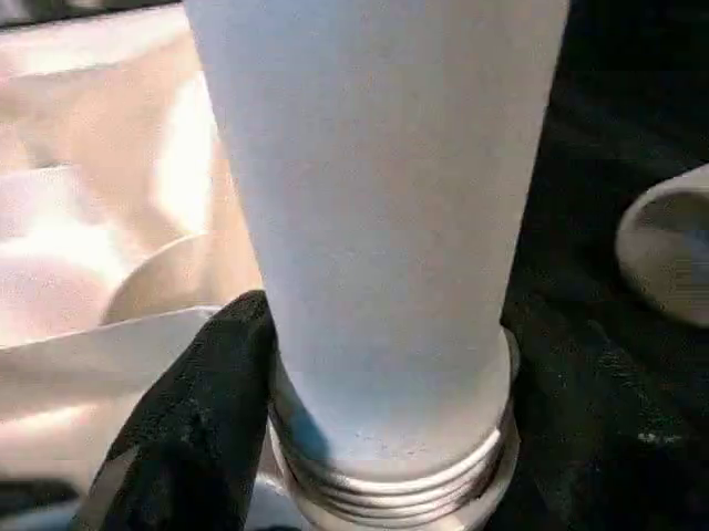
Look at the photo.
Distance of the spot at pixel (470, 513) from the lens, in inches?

3.2

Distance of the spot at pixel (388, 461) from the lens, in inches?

3.0

